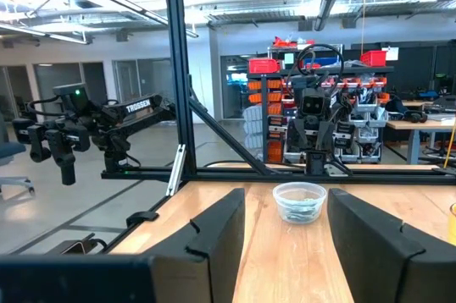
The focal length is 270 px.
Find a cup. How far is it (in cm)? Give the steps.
Location: (285, 206)
Opposite edges: (277, 203), (322, 203)
Apparent span = 322 - 277 = 45 px
Real span: about 8.3 cm
Distance from the camera = focal length * real span / apparent span = 270 * 8.3 / 45 = 49.8 cm
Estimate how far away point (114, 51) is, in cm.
528.3
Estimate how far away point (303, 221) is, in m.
0.506
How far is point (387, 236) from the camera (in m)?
0.067
